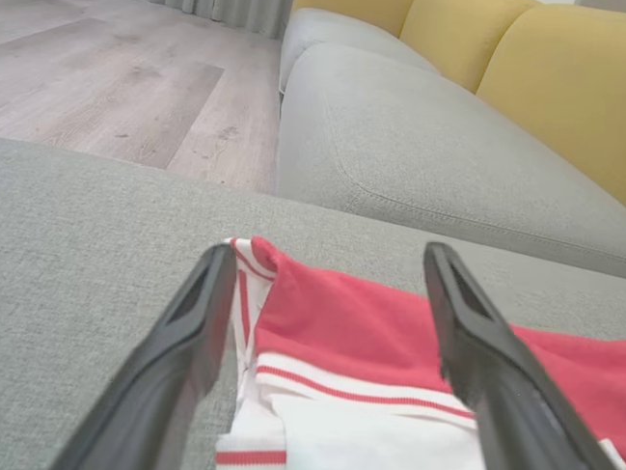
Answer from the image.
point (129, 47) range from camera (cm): 204.6
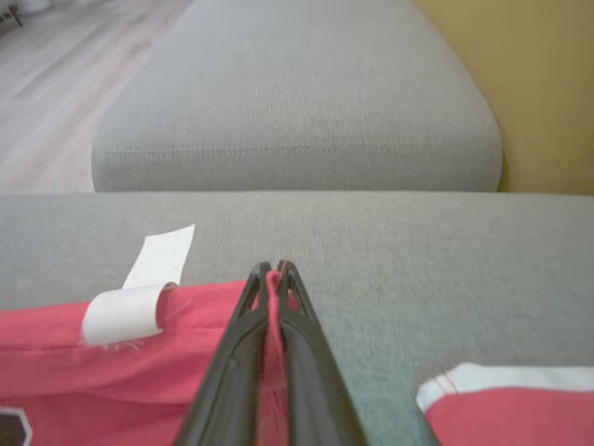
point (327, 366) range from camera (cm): 6.3
